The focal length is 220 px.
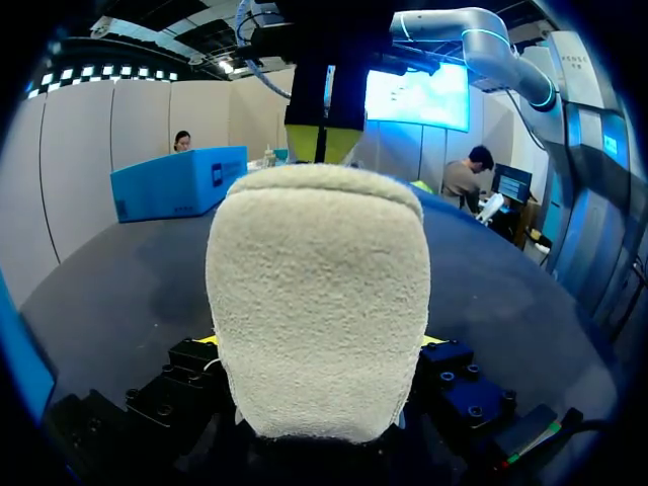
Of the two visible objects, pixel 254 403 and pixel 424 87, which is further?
pixel 424 87

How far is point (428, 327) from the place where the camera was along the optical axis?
0.15 metres

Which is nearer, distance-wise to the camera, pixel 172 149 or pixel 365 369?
pixel 365 369

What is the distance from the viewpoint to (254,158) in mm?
2334

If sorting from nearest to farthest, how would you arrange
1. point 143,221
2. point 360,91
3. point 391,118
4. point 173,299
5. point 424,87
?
point 360,91, point 173,299, point 143,221, point 424,87, point 391,118

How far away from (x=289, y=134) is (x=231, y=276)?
0.10 meters

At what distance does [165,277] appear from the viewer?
0.661 feet

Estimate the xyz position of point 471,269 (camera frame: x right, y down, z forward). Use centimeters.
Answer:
(19.8, 2.9, 23.3)

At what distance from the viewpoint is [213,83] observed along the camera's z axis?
179.7 centimetres

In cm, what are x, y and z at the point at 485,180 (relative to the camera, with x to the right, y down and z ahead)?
(197.7, -81.6, 194.2)

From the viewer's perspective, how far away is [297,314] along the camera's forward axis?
4.2 cm

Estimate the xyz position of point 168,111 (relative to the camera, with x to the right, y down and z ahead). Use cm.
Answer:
(-171.8, -152.5, 155.8)

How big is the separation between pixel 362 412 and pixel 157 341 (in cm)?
16.8

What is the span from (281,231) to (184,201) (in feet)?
1.47

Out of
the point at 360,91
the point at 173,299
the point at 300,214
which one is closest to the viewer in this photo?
the point at 300,214

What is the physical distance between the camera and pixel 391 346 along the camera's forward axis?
45mm

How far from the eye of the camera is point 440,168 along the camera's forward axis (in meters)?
1.88

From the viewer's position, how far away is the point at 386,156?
80.14 inches

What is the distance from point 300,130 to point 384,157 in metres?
2.24

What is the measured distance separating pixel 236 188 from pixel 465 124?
2.00m

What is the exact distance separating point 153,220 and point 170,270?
0.945ft

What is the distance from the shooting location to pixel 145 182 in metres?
0.34

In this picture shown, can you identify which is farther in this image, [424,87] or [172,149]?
[172,149]
